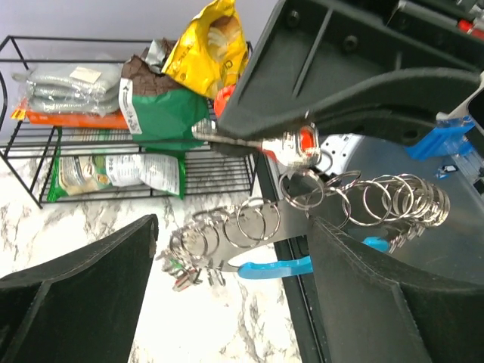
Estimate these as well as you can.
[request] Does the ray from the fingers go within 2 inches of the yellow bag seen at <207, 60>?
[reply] No.
